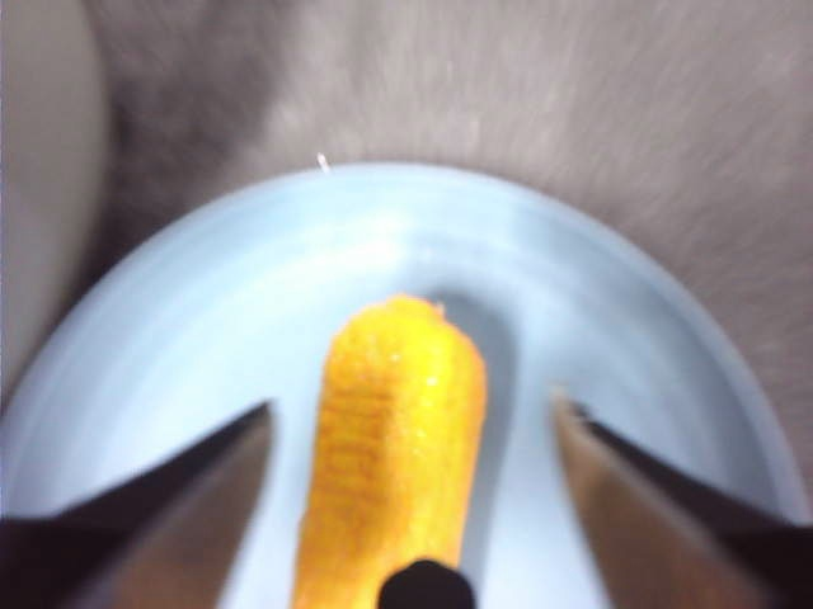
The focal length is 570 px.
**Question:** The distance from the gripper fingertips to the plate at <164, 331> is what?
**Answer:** 8.1 cm.

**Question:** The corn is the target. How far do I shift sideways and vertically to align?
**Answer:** Left: 0.4 cm; down: 0.6 cm.

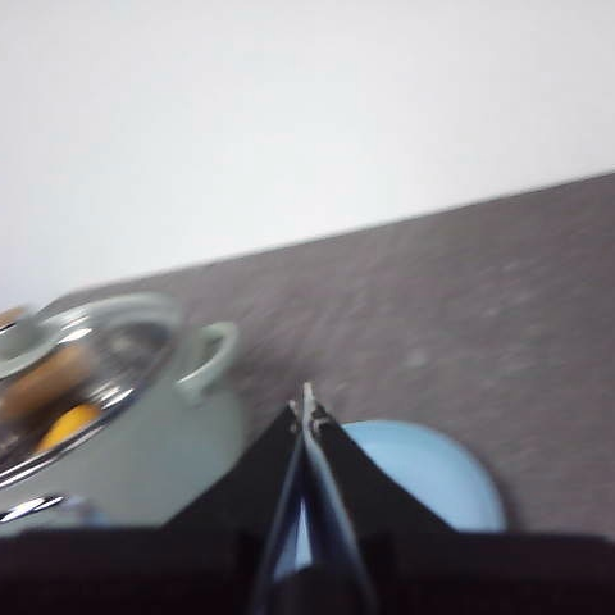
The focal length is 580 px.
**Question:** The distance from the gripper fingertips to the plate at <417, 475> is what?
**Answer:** 29.6 cm.

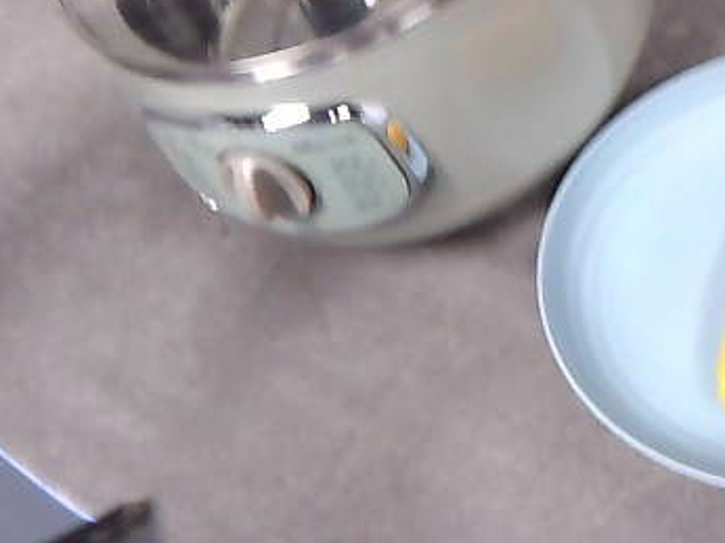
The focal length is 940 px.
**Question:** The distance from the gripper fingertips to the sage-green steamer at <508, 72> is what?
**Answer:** 26.0 cm.

